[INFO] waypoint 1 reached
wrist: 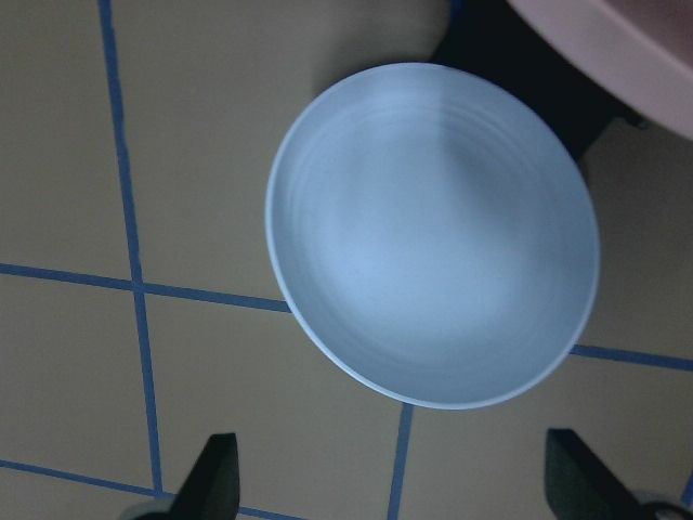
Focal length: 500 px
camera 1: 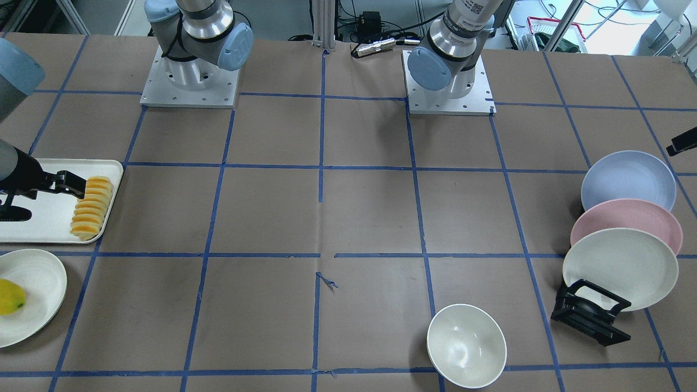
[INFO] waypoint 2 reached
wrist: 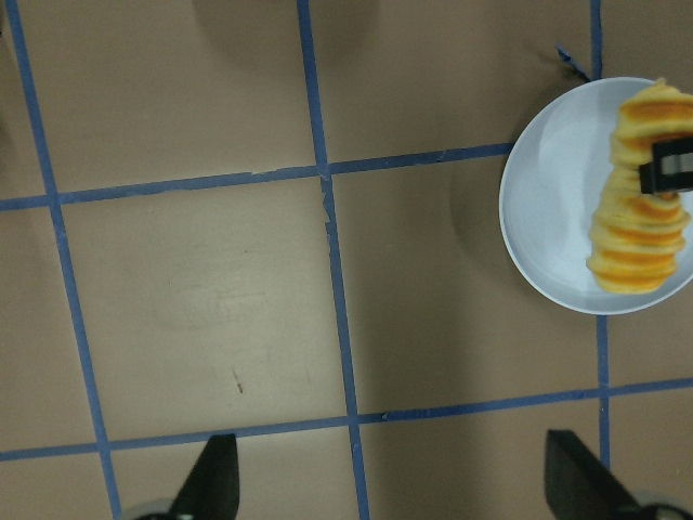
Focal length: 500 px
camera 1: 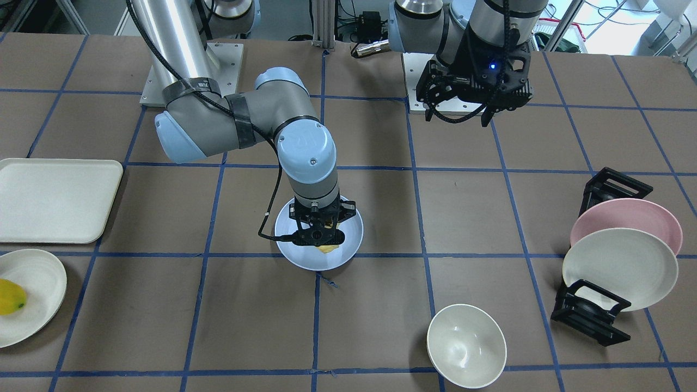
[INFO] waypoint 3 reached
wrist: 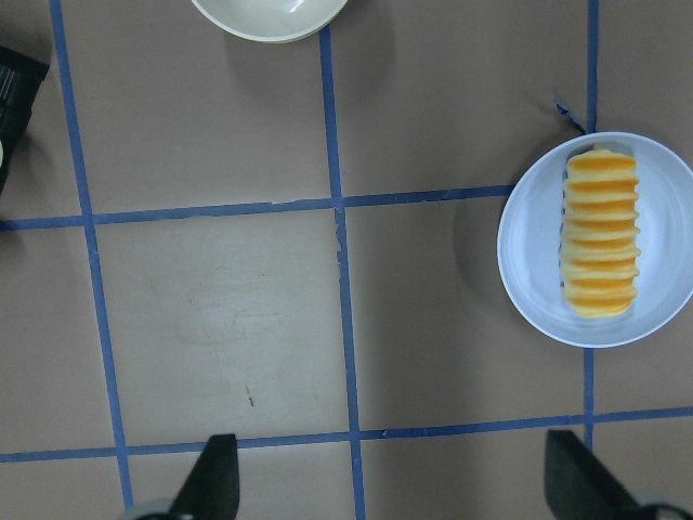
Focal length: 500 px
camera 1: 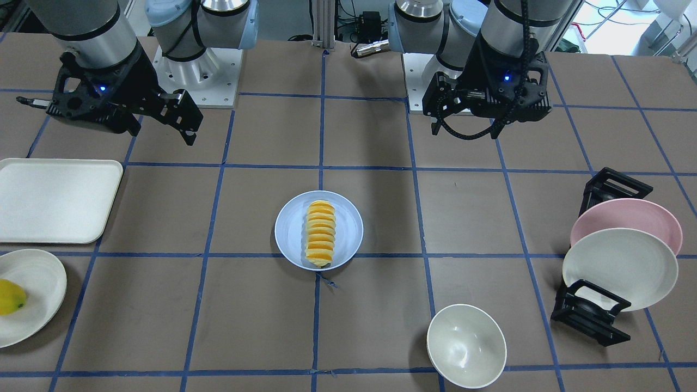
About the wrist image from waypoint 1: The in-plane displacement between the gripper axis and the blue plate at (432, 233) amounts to 0.044 meters right and 0.055 meters up.
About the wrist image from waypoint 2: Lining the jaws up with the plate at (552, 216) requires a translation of 0.167 meters right and 0.065 meters up.
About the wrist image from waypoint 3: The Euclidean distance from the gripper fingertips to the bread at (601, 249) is 0.361 meters.
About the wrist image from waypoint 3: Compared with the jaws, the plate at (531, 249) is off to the right.
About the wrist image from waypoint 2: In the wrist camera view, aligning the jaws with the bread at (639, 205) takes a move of 0.190 meters right and 0.075 meters up.
